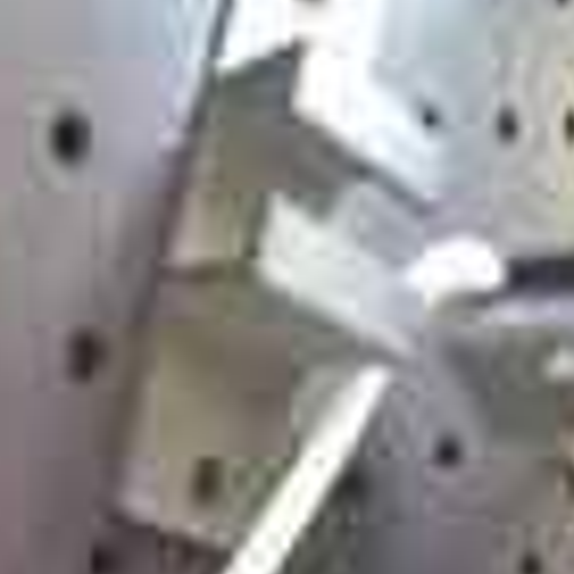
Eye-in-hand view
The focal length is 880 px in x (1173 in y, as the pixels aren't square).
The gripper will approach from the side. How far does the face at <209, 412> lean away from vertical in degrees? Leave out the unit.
89
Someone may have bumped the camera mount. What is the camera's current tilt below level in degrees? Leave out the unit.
54
